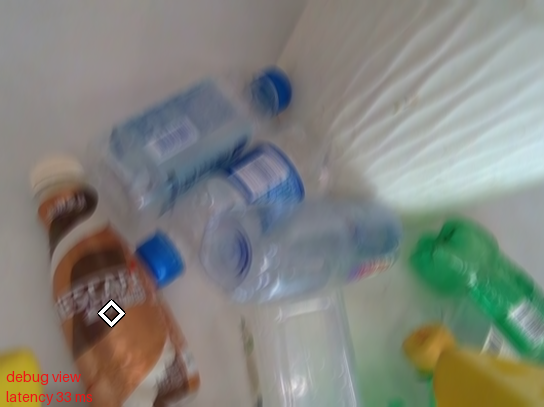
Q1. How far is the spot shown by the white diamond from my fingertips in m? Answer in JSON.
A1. {"value_m": 0.130}

